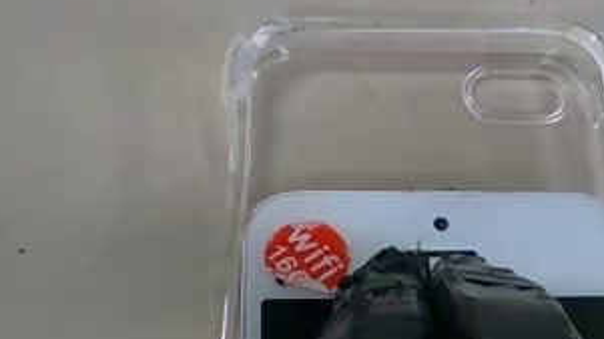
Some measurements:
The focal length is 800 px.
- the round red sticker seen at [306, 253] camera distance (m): 0.104
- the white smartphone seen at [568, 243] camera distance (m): 0.108
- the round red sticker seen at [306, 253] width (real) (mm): 11
